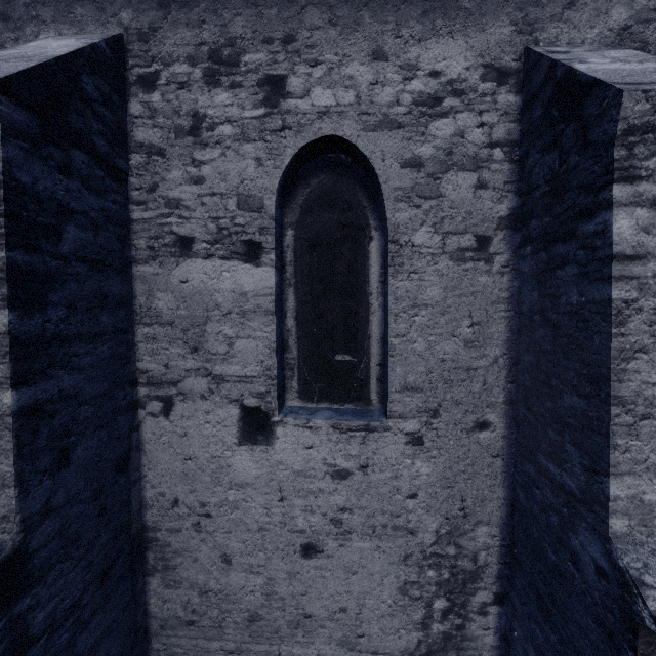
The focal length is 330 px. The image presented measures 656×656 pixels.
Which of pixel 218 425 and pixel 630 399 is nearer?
pixel 630 399

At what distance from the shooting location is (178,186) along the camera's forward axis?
3121 mm

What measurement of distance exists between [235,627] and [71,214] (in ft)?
13.8

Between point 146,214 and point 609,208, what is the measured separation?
3.65 meters

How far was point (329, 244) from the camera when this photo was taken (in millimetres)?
3453

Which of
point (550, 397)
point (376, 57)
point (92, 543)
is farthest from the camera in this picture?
point (376, 57)

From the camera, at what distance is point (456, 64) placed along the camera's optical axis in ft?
9.51

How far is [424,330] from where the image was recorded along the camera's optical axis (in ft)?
10.1

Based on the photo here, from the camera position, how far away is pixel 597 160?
80.4 inches

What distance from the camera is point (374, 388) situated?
355 centimetres

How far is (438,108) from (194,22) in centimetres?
236

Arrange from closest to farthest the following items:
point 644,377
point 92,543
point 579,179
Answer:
1. point 644,377
2. point 579,179
3. point 92,543

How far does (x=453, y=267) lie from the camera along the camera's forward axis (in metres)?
3.03

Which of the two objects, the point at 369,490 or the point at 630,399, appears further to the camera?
the point at 369,490

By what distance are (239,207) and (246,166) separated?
0.38 meters

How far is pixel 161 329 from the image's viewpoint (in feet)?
10.6

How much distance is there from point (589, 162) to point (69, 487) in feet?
14.1

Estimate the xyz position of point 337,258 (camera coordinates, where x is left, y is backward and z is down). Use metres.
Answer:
(-0.10, -3.46, -0.73)

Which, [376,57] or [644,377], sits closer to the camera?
[644,377]

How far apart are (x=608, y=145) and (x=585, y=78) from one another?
54cm

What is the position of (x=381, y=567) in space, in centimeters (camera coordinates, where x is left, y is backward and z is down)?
(-54, -328, 239)

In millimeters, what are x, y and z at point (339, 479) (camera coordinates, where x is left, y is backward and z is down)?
(-116, -3240, 1494)

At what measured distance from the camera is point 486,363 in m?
3.07
